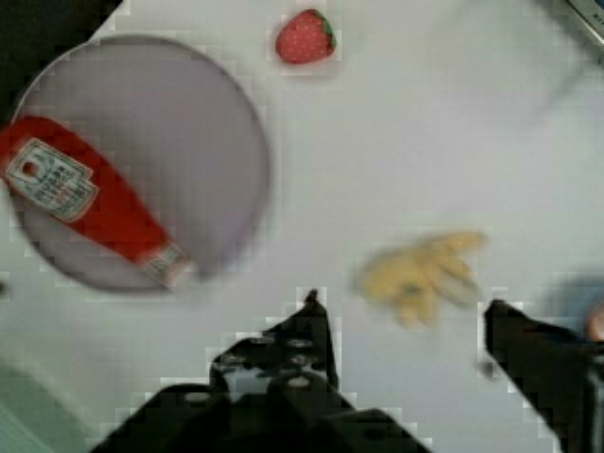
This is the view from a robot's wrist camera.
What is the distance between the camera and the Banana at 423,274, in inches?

23 in

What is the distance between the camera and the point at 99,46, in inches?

22 in

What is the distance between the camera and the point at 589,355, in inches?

5 in

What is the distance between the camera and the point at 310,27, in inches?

22 in

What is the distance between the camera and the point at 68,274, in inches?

23 in

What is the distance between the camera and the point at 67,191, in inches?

21 in

